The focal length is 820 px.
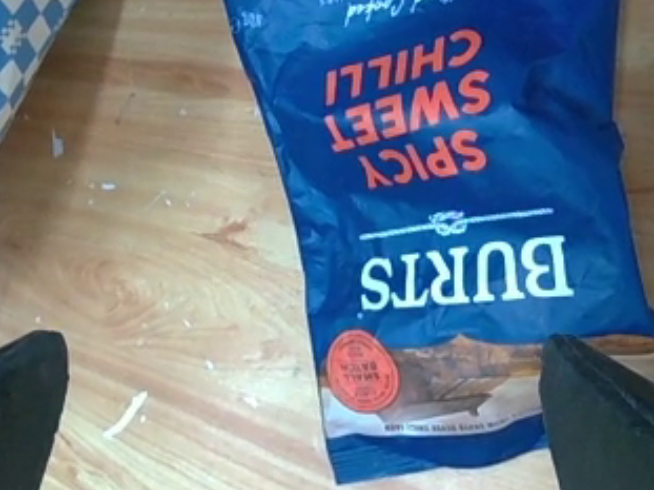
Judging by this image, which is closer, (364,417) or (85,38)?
(364,417)

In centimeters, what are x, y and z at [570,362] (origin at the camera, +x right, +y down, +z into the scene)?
(4.0, 1.9, 13.3)

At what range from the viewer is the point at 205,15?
0.360 m

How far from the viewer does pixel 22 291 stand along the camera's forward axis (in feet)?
1.356

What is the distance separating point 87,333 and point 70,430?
4.8cm

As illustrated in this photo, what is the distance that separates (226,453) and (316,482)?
45mm

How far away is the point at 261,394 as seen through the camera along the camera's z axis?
0.336 metres

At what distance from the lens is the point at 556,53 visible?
0.228m

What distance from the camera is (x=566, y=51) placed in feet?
0.749

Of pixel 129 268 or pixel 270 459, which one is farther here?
pixel 129 268

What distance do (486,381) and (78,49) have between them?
0.262 metres

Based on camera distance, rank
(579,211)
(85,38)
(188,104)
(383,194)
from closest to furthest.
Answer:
(579,211)
(383,194)
(188,104)
(85,38)

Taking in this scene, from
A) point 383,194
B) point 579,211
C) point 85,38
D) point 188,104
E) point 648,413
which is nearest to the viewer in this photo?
point 648,413

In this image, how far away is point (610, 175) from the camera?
0.729 ft

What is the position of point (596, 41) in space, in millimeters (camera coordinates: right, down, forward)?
(77, -58, 231)

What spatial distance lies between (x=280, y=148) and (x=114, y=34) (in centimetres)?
14.2

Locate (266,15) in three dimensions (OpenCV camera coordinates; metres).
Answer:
(-0.021, -0.078, 0.278)

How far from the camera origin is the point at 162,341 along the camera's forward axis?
0.364 meters

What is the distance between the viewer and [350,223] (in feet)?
0.949

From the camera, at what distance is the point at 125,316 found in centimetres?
37.6

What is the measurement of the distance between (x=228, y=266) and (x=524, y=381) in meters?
0.146
